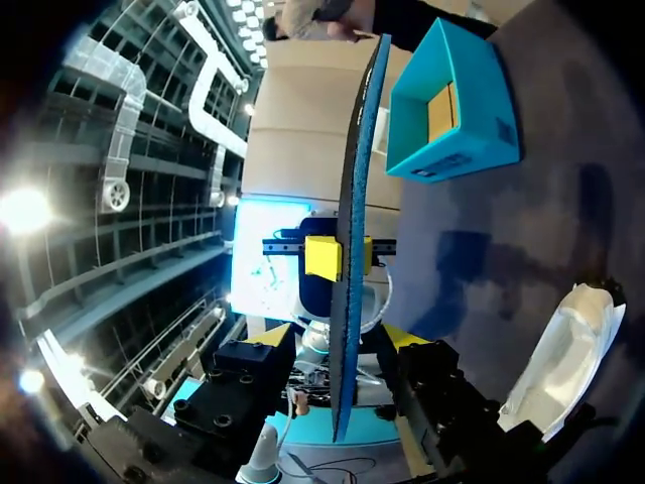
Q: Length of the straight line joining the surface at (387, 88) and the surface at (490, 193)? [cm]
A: Around 202.5 centimetres.
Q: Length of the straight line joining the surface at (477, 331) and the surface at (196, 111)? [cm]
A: Around 532.9 centimetres.
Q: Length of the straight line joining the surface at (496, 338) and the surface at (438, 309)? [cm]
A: Around 21.1 centimetres.
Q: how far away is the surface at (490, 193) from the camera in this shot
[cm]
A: Around 32.0 centimetres.
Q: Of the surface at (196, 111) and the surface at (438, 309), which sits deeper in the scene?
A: The surface at (196, 111).
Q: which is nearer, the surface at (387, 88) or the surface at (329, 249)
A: The surface at (329, 249).
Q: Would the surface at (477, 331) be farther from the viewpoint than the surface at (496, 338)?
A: Yes.
